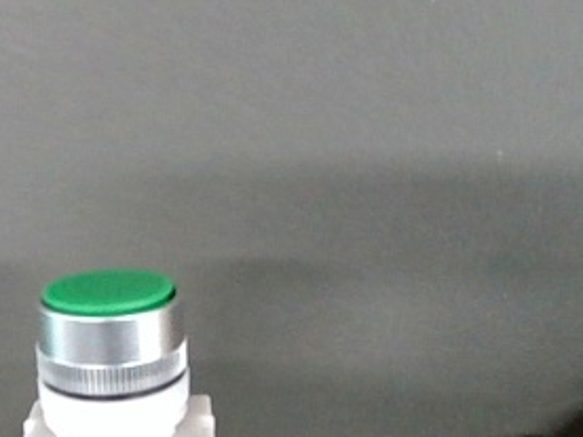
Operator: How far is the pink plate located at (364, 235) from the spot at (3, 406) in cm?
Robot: Not in the image.
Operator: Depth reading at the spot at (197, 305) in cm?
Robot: 21.9 centimeters.
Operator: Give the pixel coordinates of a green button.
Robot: (106, 385)
